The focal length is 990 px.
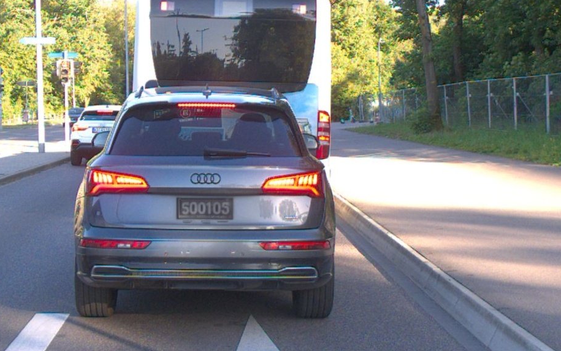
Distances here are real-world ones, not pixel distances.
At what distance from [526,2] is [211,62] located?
26.0m

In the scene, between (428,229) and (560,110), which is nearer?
(428,229)

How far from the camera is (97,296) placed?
701cm

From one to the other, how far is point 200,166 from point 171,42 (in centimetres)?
600

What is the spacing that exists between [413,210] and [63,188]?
8.03m

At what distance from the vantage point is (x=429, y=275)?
8.83 meters

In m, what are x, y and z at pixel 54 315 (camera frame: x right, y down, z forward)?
(-1.67, 0.98, 7.33)

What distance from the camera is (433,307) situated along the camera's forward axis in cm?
784

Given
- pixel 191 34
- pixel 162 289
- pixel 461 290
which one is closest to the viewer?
pixel 162 289

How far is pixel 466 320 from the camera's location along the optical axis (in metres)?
7.31

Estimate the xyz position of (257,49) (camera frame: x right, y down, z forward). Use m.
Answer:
(-0.29, -1.50, 12.28)

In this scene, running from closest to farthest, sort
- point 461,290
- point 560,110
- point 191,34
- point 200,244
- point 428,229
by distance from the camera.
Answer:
point 200,244 → point 461,290 → point 428,229 → point 191,34 → point 560,110

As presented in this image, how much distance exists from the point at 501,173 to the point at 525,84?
72.8 feet

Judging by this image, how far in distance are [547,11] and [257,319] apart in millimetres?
30561

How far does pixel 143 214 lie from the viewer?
6546 millimetres

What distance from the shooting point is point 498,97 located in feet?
131

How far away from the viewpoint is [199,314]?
6.56 metres

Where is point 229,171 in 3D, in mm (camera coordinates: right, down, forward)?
(-340, -26, 6576)

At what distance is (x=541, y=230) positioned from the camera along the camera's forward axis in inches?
420

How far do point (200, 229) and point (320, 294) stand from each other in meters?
1.16

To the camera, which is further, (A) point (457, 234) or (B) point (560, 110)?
(B) point (560, 110)

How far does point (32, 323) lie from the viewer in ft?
22.9
